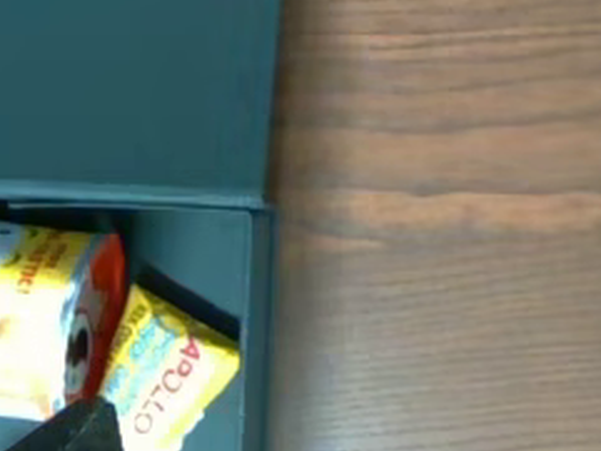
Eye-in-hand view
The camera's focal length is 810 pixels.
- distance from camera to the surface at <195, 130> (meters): 0.266
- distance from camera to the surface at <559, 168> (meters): 0.333
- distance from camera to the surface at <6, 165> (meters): 0.262
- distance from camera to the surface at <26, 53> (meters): 0.280
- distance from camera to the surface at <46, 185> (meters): 0.259
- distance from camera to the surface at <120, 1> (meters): 0.290
